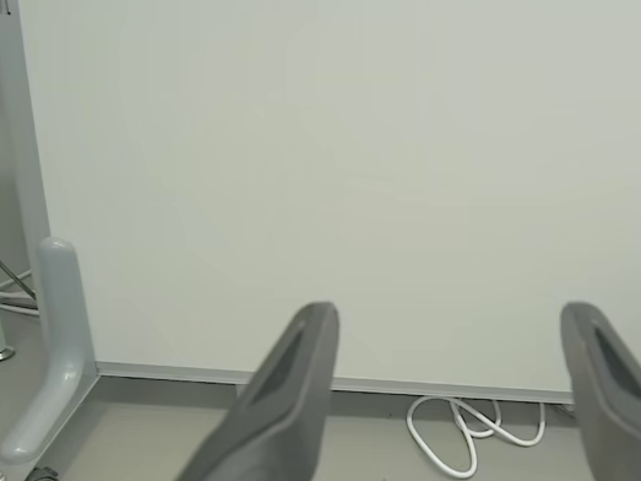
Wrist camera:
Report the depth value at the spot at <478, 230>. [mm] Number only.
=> 664
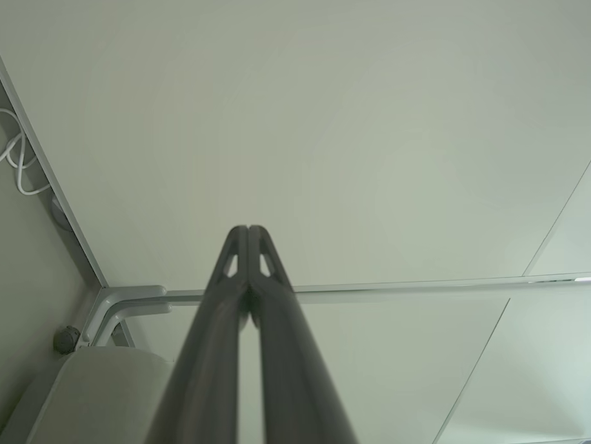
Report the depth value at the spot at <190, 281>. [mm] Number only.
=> 855
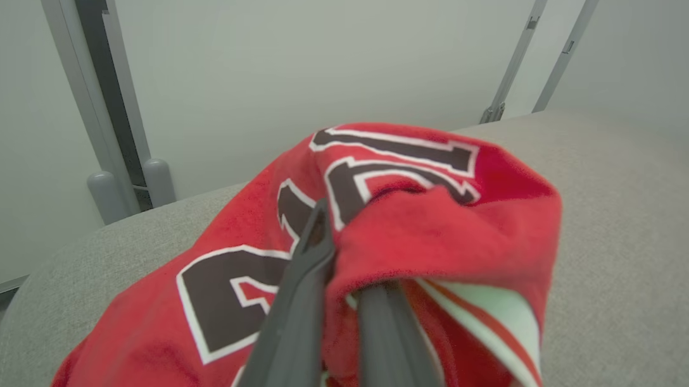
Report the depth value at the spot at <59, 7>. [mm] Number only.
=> 339
